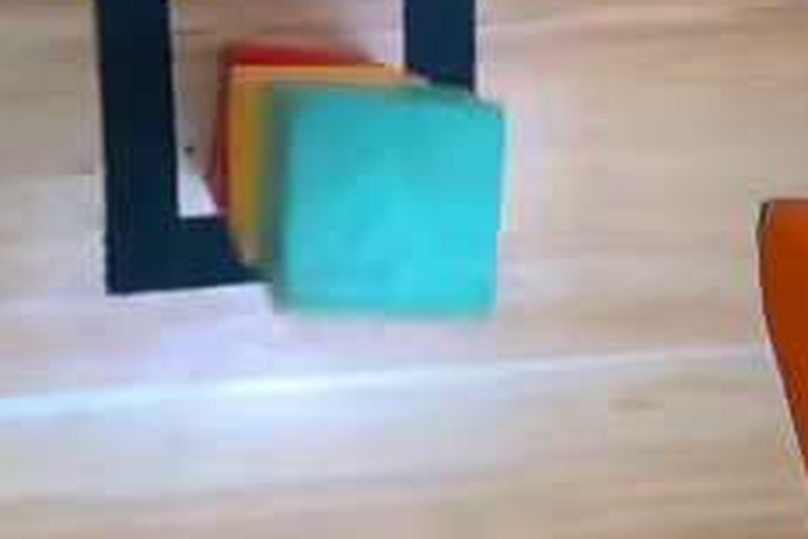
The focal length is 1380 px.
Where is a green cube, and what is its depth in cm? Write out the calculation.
Location: (379, 211)
Endpoints: (264, 192), (498, 207)
Span in pixels = sqrt((498 - 264)^2 + (207 - 192)^2) = 234 px
Physical span ≈ 4.3 cm
Distance from the camera = focal length * physical span / span in pixels = 1380 * 4.3 / 234 = 25.4 cm
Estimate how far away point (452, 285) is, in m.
0.256
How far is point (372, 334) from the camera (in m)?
0.381
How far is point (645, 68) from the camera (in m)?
0.378
